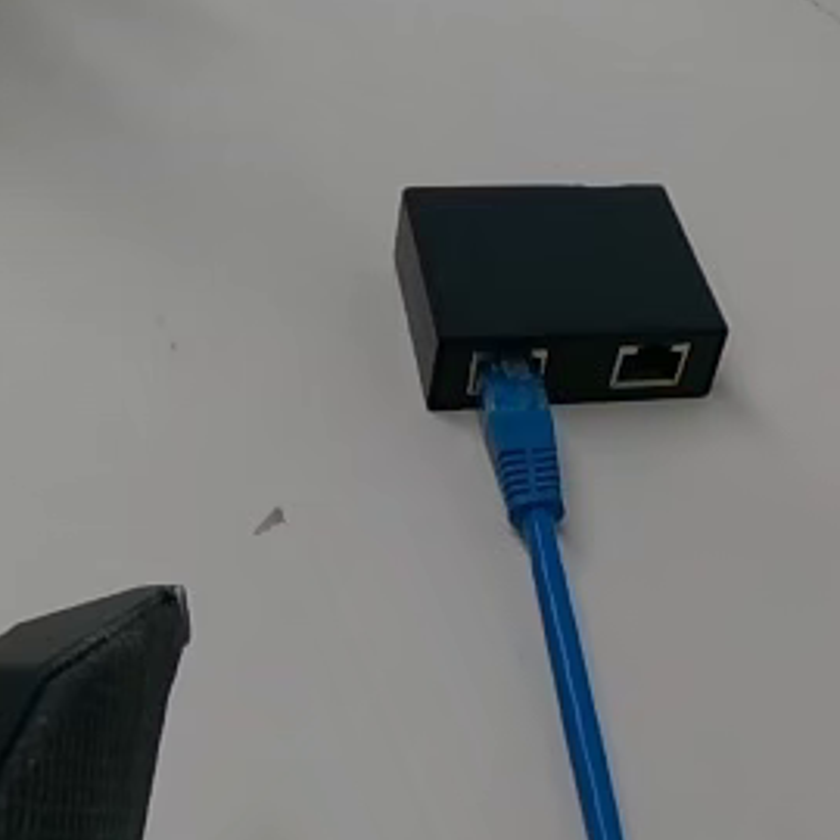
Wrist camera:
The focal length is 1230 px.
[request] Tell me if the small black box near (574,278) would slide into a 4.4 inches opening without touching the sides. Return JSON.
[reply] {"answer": true}
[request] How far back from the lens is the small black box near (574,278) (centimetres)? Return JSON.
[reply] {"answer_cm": 22.9}
